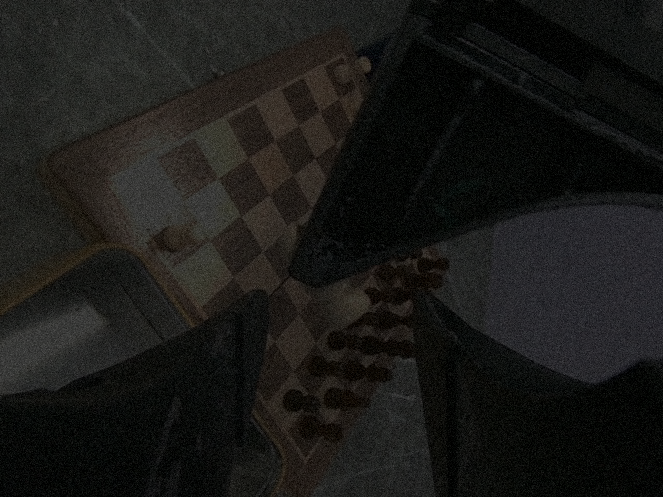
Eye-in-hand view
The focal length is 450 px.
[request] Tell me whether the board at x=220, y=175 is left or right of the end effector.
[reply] left
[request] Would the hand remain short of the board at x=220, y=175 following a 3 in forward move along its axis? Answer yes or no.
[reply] yes
